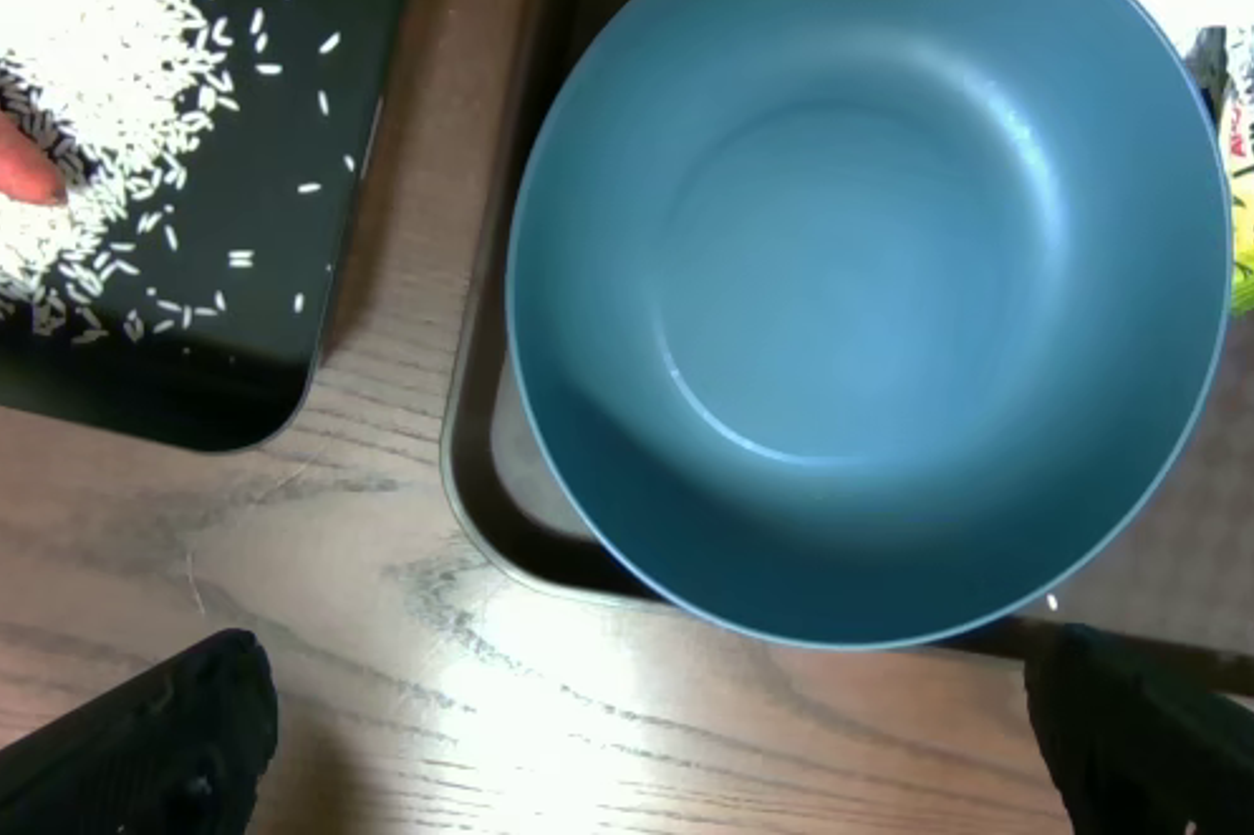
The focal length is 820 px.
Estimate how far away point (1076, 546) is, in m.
0.238
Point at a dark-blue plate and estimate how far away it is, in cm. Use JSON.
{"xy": [869, 281], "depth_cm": 27.0}
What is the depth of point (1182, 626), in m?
0.307
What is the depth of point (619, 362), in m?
0.260
